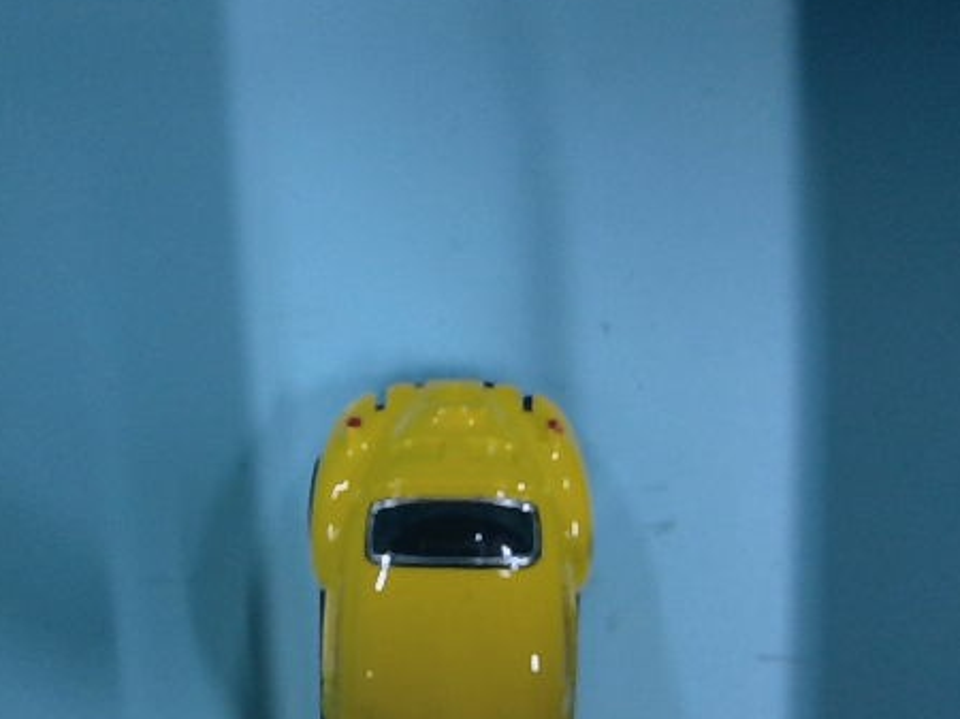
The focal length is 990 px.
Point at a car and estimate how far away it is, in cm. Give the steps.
Location: (451, 489)
Edges: (321, 675), (574, 675)
Apparent size = 574 - 321 = 253 px
True size ≈ 3.9 cm
Distance from the camera = focal length · true size / apparent size = 990 · 3.9 / 253 = 15.3 cm
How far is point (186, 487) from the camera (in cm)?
17.8
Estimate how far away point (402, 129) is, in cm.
16.9
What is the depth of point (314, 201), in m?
0.170
